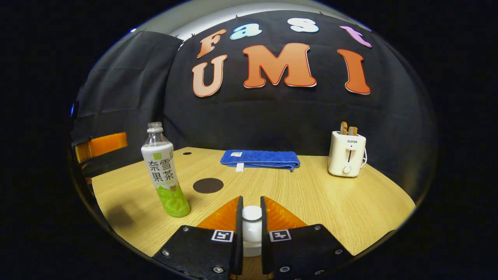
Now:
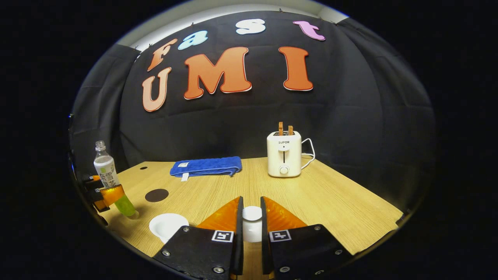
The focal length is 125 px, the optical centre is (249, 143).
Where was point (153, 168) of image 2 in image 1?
[198, 155]
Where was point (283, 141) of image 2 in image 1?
[352, 140]
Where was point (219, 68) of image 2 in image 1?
[282, 60]
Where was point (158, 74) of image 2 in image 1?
[212, 61]
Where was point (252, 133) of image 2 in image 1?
[310, 130]
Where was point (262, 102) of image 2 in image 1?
[326, 100]
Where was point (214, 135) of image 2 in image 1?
[273, 127]
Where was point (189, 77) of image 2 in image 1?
[249, 66]
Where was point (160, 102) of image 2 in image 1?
[214, 88]
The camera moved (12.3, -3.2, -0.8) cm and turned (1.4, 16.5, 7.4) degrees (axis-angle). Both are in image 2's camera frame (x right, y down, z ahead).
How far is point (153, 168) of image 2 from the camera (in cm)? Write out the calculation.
Same point in image 1: (198, 155)
Lens distortion: too large to triangulate
Estimated depth ≈ 60.7 cm
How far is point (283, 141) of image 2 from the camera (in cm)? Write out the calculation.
Same point in image 1: (352, 140)
Lens distortion: too large to triangulate
Estimated depth ≈ 41.6 cm
